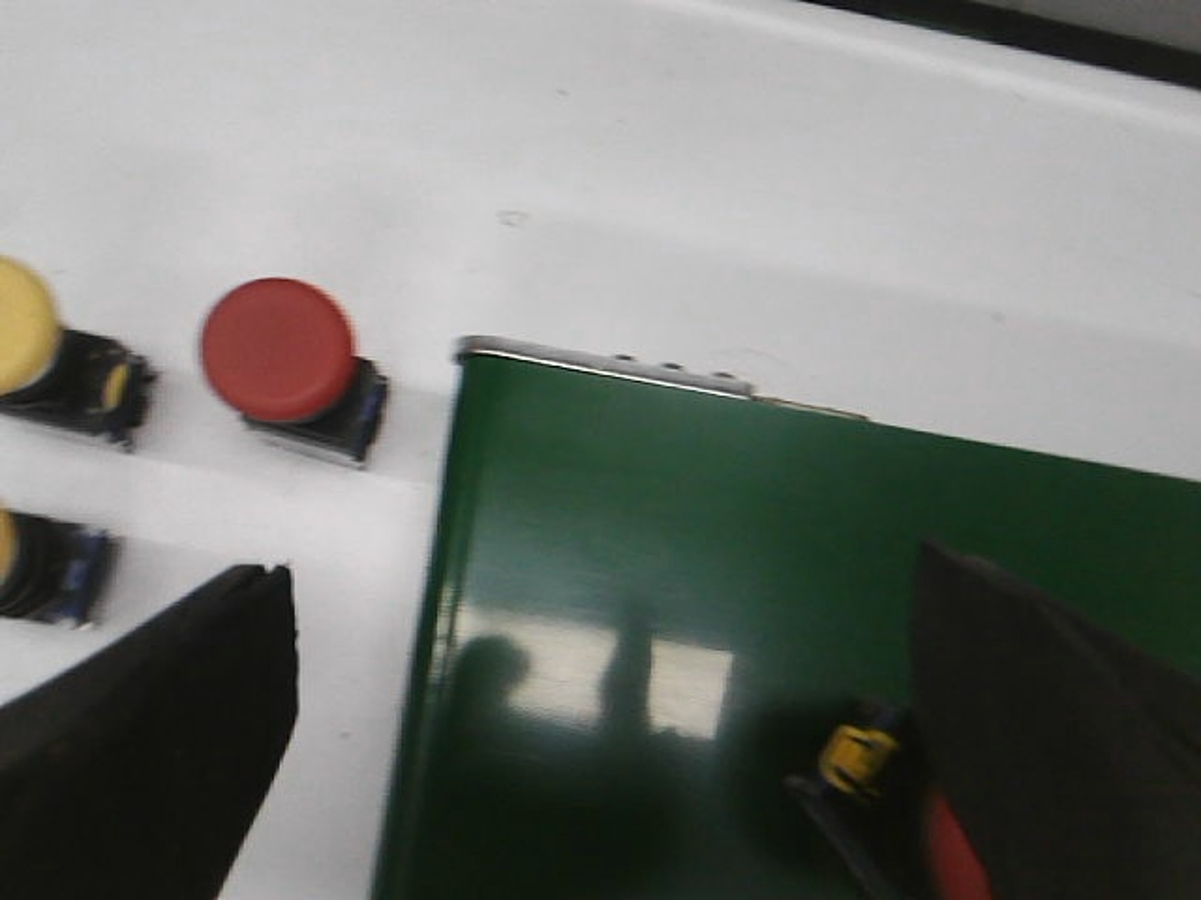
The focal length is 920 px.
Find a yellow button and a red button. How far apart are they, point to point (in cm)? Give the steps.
Yellow button: pixel (30, 332), depth ≈ 22.8 cm
Red button: pixel (276, 345), depth ≈ 23.3 cm
Difference across the image ≈ 5.8 cm
Depth difference = 23.3 - 22.8 = 0.5 cm
Straight-line distance = √(difference across the image² + depth difference²) = √(5.8² + 0.5²) = 5.8 cm
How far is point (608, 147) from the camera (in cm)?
34.4
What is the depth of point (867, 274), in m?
0.343
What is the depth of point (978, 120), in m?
0.366
